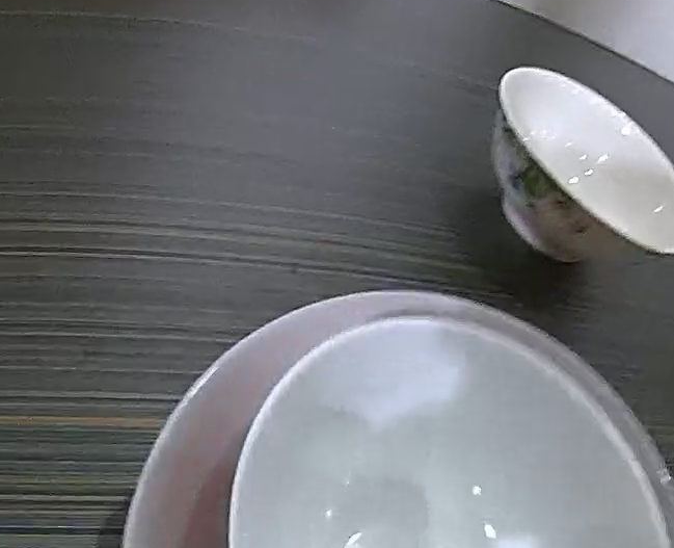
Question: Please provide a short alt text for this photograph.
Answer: Glossy, light-coloured dishware on a dark, streaked surface.

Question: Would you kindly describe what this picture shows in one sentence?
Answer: The picture shows a white bowl resting on or within a pinkish dish, with a smaller bowl decorated with a colourful pattern nearby, on a dark grey surface with streaked lines.

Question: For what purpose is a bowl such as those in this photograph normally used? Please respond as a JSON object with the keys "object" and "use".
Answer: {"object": "bowl", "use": "holding or serving food or liquids"}

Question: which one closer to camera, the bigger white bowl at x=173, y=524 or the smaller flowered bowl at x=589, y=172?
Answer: the bigger white bowl

